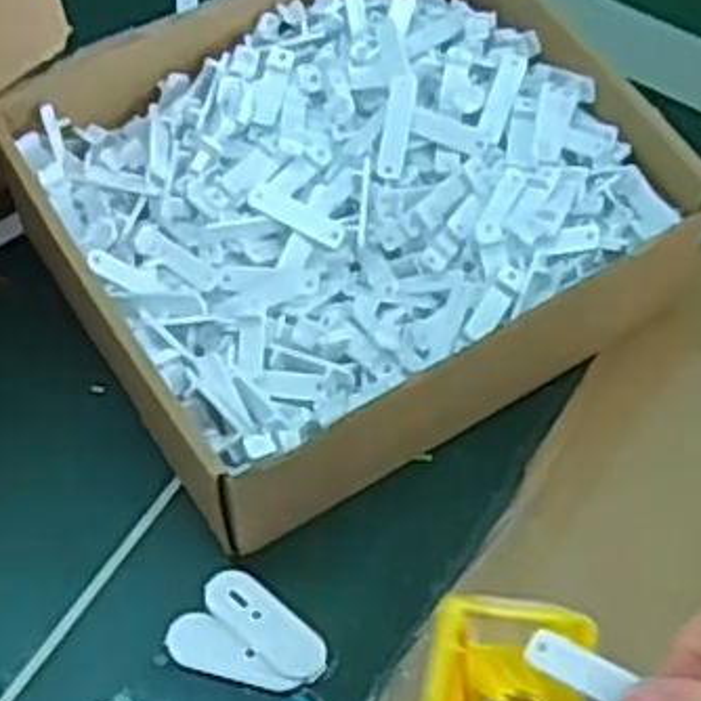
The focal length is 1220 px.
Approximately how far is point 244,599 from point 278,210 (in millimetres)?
141

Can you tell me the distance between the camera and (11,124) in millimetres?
446

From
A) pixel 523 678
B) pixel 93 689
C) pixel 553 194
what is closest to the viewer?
pixel 523 678

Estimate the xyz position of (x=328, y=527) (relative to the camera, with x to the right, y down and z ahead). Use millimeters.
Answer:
(-8, 64, 439)

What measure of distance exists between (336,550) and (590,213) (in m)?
0.152

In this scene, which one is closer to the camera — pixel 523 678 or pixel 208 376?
pixel 523 678

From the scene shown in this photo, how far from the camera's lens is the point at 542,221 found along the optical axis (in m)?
0.434

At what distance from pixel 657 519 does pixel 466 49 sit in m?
0.191

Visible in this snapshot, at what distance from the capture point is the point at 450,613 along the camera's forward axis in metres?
0.300

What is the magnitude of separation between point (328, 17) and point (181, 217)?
10.1 centimetres

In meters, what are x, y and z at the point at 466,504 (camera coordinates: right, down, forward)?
(0.043, 0.056, 0.442)

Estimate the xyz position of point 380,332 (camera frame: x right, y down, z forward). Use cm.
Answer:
(1.1, -0.6, 42.3)

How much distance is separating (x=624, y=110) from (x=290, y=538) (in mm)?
201

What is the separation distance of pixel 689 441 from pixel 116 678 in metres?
0.227

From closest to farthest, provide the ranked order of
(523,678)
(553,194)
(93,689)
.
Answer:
(523,678), (93,689), (553,194)

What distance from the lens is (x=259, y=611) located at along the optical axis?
1.362 ft

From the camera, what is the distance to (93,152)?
0.459 metres

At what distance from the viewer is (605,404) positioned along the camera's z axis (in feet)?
1.523

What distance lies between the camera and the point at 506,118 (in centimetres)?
45.6

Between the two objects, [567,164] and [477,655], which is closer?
[477,655]

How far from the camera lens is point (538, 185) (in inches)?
17.52

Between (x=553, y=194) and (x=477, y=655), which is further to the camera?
(x=553, y=194)

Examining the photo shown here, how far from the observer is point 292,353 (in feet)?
1.391
